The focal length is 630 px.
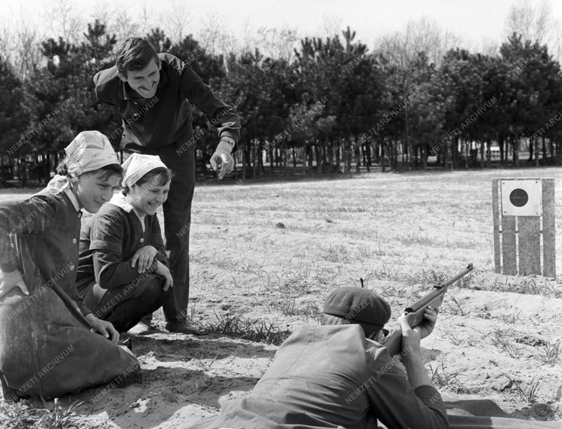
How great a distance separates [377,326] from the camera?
9.12 ft

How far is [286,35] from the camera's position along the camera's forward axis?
46188 mm

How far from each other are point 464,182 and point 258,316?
2268 cm

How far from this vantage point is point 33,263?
3.31 meters

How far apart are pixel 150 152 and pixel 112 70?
2.16 feet

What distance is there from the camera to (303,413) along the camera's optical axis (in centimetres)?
233

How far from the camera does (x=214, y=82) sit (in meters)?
35.0

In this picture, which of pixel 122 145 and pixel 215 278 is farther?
pixel 215 278

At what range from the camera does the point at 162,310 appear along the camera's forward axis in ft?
18.5

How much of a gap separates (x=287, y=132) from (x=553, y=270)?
30.1 m

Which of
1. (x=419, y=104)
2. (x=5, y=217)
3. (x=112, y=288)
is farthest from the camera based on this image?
(x=419, y=104)

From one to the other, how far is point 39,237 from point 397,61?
1853 inches

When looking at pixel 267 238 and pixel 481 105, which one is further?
pixel 481 105

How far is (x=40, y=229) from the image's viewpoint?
3.34 m

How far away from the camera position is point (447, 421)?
9.07 feet

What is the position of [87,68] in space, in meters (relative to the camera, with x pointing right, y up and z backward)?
(-10.19, 7.68, -33.22)

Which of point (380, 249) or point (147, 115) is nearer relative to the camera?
point (147, 115)

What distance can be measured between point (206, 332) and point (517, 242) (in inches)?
149

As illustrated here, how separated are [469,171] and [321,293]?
35.7 metres

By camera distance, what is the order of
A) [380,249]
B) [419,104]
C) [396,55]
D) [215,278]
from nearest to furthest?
[215,278] → [380,249] → [419,104] → [396,55]

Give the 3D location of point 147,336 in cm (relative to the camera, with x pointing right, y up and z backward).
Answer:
(-102, -93, -479)

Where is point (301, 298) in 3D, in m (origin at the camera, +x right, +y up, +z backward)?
(0.20, -0.80, -5.99)

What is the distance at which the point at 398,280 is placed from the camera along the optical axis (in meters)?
6.49
